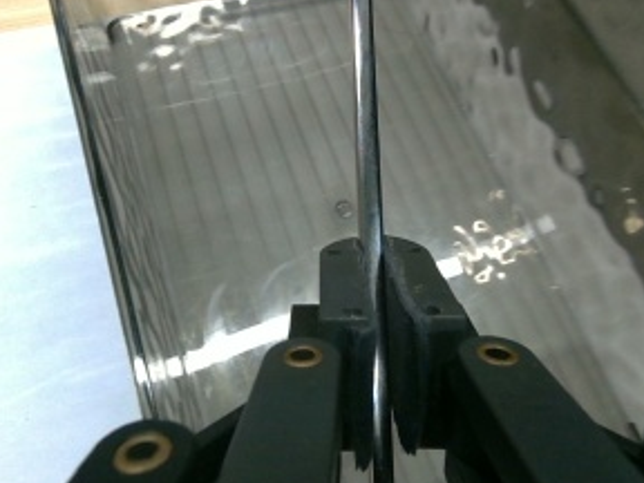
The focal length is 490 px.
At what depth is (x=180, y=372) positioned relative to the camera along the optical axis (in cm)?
17.2

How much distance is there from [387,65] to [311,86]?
1.55 inches

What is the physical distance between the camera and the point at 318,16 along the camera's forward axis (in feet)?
0.799

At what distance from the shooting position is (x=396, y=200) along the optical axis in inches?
8.12

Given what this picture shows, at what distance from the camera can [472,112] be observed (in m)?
0.226

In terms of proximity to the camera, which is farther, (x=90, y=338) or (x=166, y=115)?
(x=166, y=115)

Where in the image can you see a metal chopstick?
(370, 144)

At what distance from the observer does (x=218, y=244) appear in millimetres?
193

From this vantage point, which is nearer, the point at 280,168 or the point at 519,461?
the point at 519,461

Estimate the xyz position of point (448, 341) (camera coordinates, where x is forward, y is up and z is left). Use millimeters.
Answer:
(75, -16, -20)

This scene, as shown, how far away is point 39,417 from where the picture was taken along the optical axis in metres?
0.164

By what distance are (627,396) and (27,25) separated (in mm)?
305

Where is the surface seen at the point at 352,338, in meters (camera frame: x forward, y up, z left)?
(0.078, -0.016, -0.005)

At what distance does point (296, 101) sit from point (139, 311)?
11.4 cm

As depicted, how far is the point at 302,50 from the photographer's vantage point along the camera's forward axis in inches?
9.24

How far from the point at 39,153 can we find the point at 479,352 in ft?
0.655

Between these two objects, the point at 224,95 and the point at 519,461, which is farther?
the point at 224,95

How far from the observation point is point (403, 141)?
21.8cm
